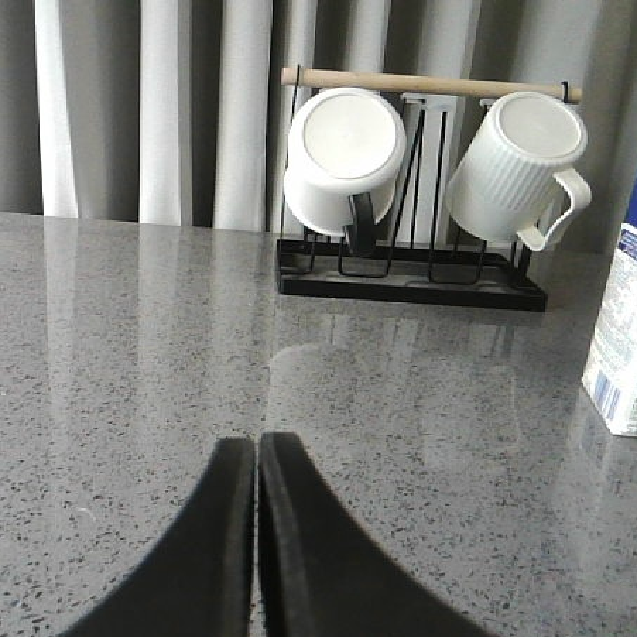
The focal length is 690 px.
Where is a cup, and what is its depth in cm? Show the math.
Position in the image: (528, 141)
Edge pixels: (471, 143), (585, 206)
Apparent span = √((585 − 471)² + (206 − 143)²) = 130 px
Actual span ≈ 9.8 cm
Depth = focal length × actual span ÷ apparent span = 690 × 9.8 ÷ 130 = 52.0 cm
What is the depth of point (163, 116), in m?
0.73
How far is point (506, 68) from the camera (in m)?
0.74
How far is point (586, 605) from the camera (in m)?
0.26
